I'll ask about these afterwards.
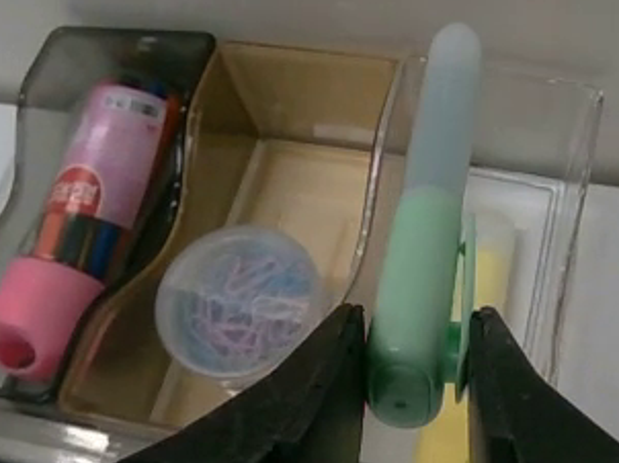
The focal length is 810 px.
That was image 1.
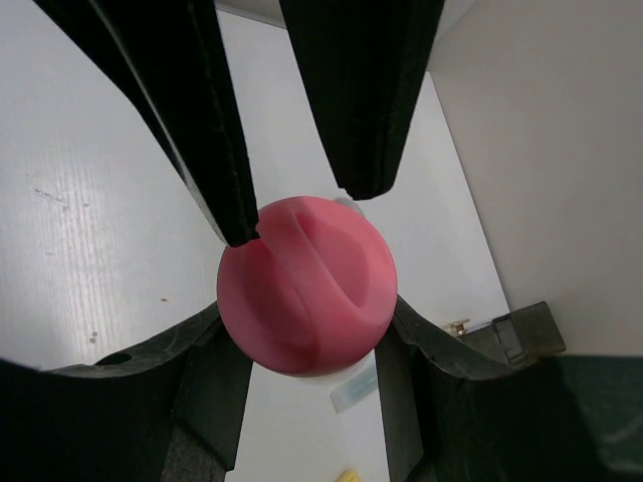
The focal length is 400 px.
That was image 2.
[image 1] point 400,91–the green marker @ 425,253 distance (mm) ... 180
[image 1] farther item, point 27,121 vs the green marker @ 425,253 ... point 27,121
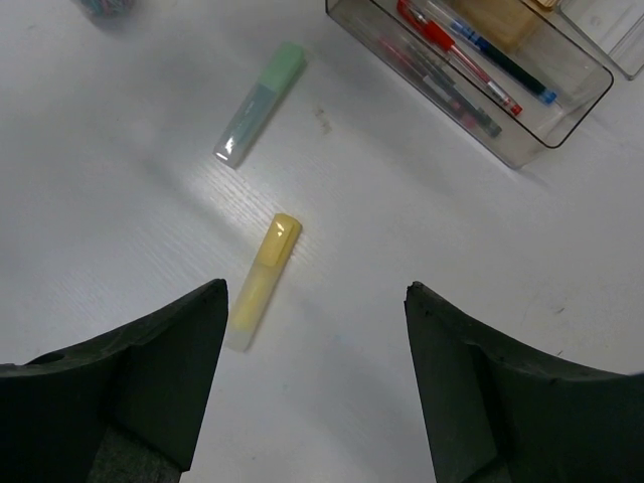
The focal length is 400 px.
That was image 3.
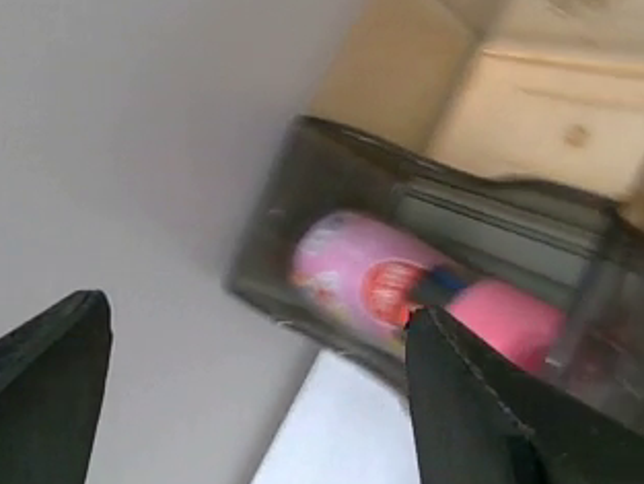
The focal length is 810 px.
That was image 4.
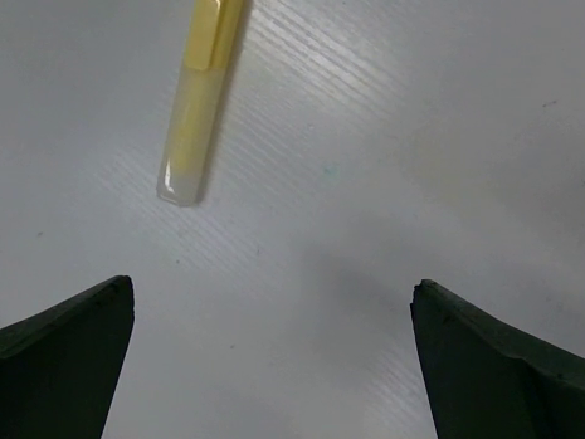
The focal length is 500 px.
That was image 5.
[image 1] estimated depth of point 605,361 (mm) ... 306
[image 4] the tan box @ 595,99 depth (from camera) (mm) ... 320
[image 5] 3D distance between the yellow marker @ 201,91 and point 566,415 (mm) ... 227
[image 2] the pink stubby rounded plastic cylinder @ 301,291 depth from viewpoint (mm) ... 77
